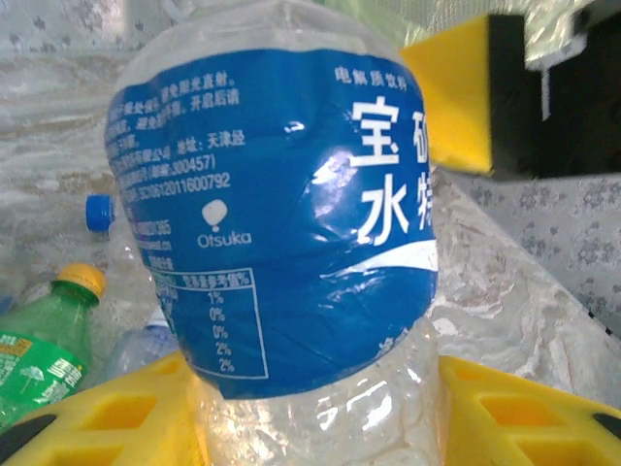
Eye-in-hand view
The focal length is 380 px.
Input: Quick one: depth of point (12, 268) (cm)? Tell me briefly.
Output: Roughly 28.0 centimetres.
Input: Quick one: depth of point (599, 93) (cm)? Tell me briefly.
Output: Roughly 12.0 centimetres.
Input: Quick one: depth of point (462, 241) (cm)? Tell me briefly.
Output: Roughly 50.3 centimetres.
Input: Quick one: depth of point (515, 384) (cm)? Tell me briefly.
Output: Roughly 7.1 centimetres.
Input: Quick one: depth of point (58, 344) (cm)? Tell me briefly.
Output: Roughly 21.1 centimetres.
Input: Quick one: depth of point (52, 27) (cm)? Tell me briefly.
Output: Roughly 44.9 centimetres.
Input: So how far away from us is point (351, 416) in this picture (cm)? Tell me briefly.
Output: That's 6.5 centimetres.
